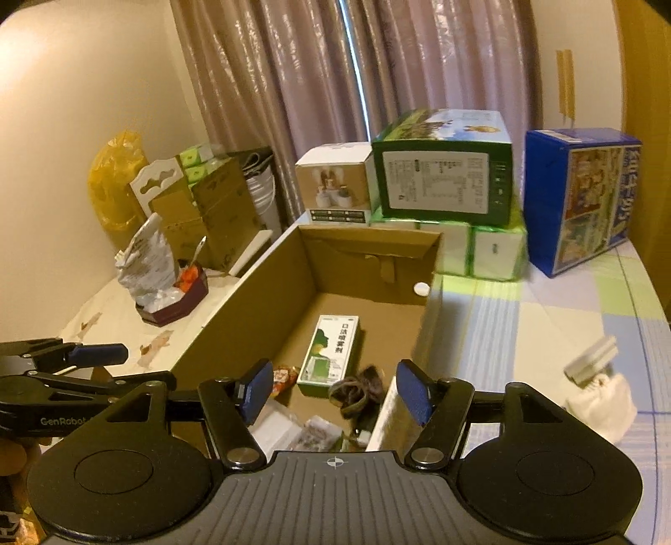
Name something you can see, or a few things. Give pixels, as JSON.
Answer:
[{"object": "white drawstring pouch", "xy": [603, 400]}]

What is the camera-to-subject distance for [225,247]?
125.6 centimetres

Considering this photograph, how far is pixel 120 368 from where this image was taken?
0.87m

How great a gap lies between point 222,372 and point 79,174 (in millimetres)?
1506

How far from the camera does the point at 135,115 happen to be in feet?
4.22

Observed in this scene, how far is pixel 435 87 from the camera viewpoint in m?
1.10

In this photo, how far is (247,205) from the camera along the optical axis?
141.5cm

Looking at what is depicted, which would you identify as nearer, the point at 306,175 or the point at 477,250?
the point at 477,250

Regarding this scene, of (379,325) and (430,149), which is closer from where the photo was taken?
(430,149)

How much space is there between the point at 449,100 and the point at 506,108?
26.5cm

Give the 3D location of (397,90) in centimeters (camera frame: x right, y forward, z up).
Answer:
(28.4, 118.5, 89.4)

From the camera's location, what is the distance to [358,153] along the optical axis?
499mm

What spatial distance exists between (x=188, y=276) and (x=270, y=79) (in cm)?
106.1

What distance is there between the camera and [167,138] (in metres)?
1.53

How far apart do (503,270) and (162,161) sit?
154.1cm

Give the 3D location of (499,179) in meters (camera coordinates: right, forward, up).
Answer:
(0.223, 0.365, 0.150)

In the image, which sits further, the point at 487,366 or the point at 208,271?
the point at 208,271

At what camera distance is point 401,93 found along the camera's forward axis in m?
1.19
